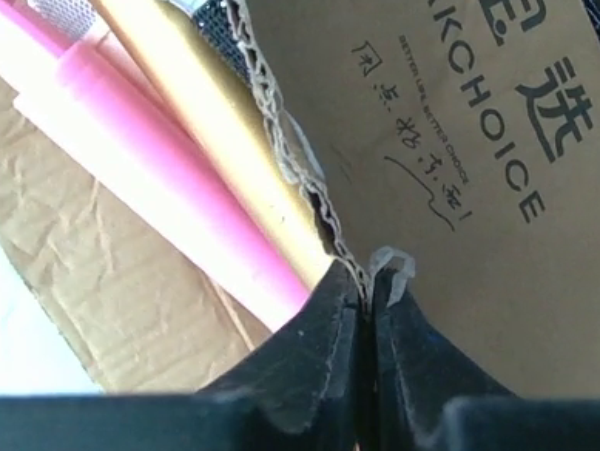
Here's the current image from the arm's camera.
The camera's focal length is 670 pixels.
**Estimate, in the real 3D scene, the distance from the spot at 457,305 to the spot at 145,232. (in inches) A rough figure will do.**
Roughly 6 in.

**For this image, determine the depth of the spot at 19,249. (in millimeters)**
Roughly 297 mm.

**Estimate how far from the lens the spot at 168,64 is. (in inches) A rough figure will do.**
Roughly 8 in.

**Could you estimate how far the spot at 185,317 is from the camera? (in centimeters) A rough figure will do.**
Roughly 30 cm.

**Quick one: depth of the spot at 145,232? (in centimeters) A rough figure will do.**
Roughly 30 cm.

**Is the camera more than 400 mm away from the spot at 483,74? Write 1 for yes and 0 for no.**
0

